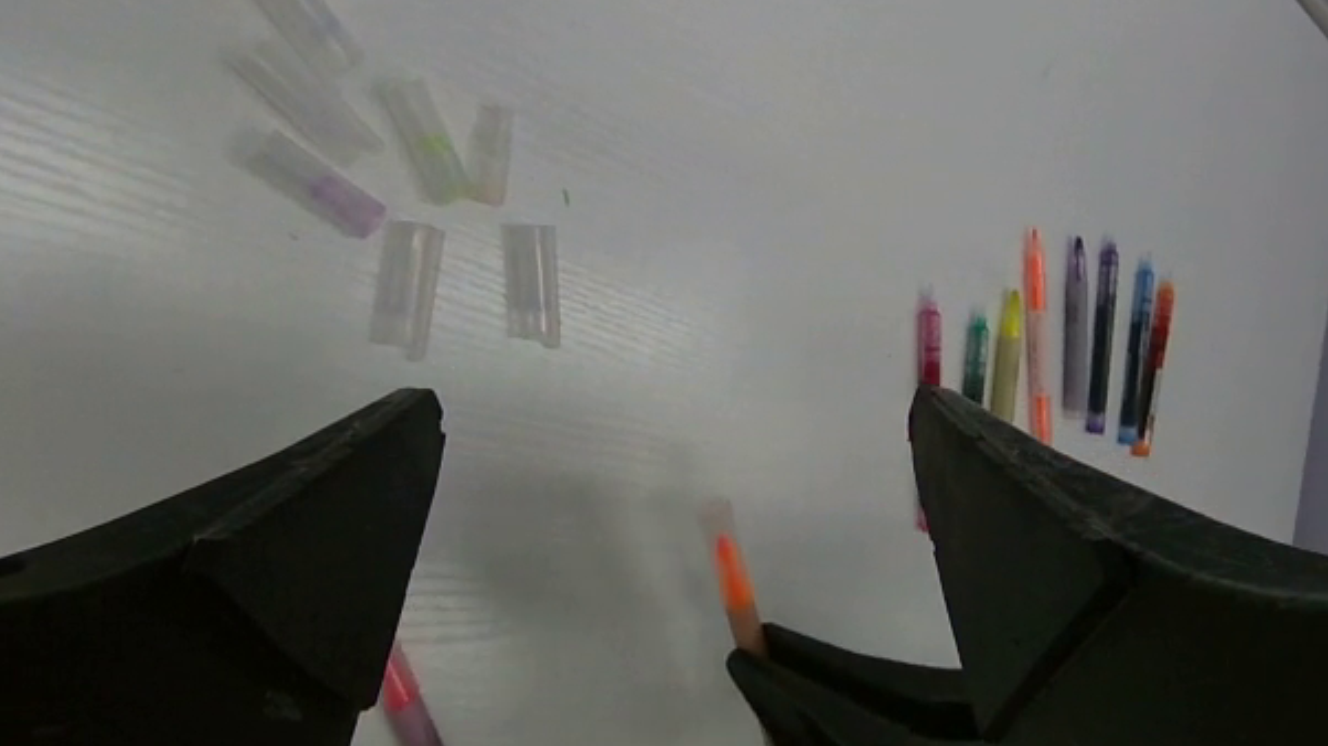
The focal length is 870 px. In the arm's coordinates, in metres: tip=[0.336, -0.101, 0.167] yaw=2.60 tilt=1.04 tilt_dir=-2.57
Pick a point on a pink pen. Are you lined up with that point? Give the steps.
Pink pen: pixel (415, 727)
Going straight down, the gripper lands at: (398, 362)
Gap right in the image ≈ 0.004 m
Gap up in the image ≈ -0.120 m
Image right, in the arm's axes = (cos(yaw), sin(yaw)) = (cos(2.60), sin(2.60)) = (-0.857, 0.516)
Image up, in the arm's axes = (-sin(yaw), cos(yaw)) = (-0.516, -0.857)
Move = gap right × image right + gap up × image up = 0.004 × (-0.857, 0.516) + (-0.120) × (-0.516, -0.857) = (0.058, 0.105) m
Target = tip + move = (0.336, -0.101) + (0.058, 0.105) = (0.394, 0.004) m
Length of the move = √(0.058² + 0.105²) = 0.120 m
Lined up (within 0.02 m)? 0.120 ≥ 0.02, so no
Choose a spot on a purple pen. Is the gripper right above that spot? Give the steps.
Purple pen: pixel (1101, 367)
Going straight down, the gripper lands at: (398, 362)
Gap right in the image ≈ 0.411 m
Gap up in the image ≈ -0.021 m
Image right, in the arm's axes = (cos(yaw), sin(yaw)) = (cos(2.60), sin(2.60)) = (-0.857, 0.516)
Image up, in the arm's axes = (-sin(yaw), cos(yaw)) = (-0.516, -0.857)
Move = gap right × image right + gap up × image up = 0.411 × (-0.857, 0.516) + (-0.021) × (-0.516, -0.857) = (-0.341, 0.230) m
Target = tip + move = (0.336, -0.101) + (-0.341, 0.230) = (-0.005, 0.129) m
Length of the move = √((-0.341)² + 0.230²) = 0.411 m
Lined up (within 0.02 m)? 0.411 ≥ 0.02, so no
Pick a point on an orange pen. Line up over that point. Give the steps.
Orange pen: pixel (1037, 294)
Going straight down, the gripper lands at: (398, 362)
Gap right in the image ≈ 0.341 m
Gap up in the image ≈ 0.022 m
Image right, in the arm's axes = (cos(yaw), sin(yaw)) = (cos(2.60), sin(2.60)) = (-0.857, 0.516)
Image up, in the arm's axes = (-sin(yaw), cos(yaw)) = (-0.516, -0.857)
Move = gap right × image right + gap up × image up = 0.341 × (-0.857, 0.516) + 0.022 × (-0.516, -0.857) = (-0.304, 0.157) m
Target = tip + move = (0.336, -0.101) + (-0.304, 0.157) = (0.032, 0.056) m
Length of the move = √((-0.304)² + 0.157²) = 0.342 m
Already lined up (within 0.02 m)? 0.342 ≥ 0.02, so no
